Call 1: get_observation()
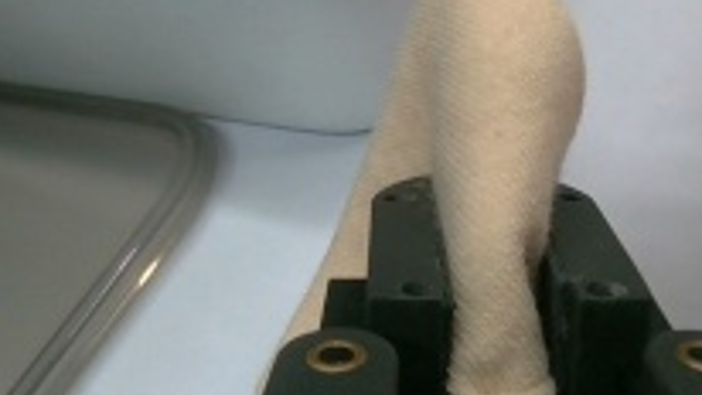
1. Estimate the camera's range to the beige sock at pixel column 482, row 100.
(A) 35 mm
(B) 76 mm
B
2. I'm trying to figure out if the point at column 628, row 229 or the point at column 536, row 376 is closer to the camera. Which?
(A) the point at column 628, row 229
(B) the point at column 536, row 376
B
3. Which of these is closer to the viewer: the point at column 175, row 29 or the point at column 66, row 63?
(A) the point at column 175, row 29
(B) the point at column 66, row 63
A
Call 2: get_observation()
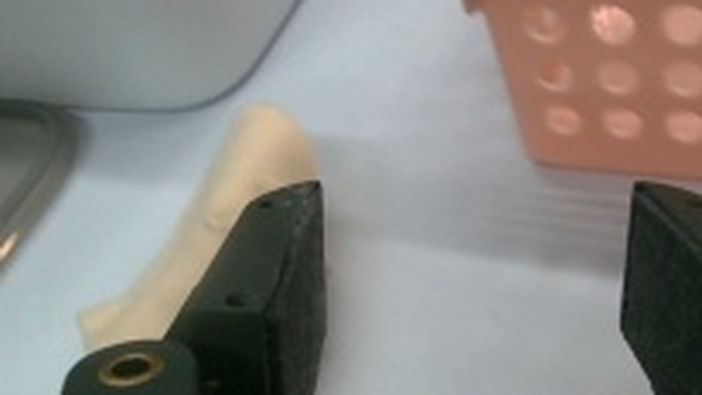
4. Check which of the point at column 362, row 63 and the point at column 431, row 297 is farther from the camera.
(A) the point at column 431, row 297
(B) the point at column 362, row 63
B
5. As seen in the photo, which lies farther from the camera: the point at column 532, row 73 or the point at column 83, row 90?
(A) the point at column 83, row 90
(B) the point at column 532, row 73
A
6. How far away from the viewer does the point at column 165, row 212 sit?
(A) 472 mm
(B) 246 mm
B
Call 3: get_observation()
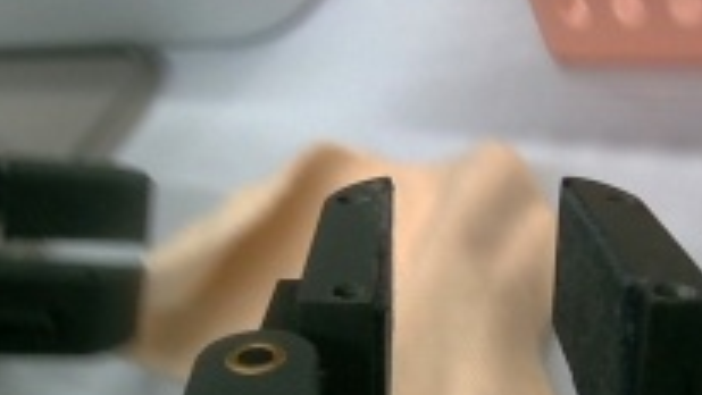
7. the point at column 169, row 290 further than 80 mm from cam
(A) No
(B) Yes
B
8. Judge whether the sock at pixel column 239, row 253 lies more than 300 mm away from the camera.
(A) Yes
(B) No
B
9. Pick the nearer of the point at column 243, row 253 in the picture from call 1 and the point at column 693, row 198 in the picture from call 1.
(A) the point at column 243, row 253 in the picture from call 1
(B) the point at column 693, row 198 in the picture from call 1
B
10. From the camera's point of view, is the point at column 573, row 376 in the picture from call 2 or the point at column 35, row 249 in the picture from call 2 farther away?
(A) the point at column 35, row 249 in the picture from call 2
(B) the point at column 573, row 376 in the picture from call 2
A
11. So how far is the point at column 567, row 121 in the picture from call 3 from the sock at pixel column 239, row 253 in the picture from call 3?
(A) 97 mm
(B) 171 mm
A
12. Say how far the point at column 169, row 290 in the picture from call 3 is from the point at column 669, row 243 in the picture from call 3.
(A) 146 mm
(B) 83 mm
A
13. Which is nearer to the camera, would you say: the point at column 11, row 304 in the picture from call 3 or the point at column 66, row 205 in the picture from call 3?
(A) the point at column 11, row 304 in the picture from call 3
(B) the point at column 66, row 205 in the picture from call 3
A
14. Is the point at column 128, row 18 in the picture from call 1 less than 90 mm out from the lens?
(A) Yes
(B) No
B
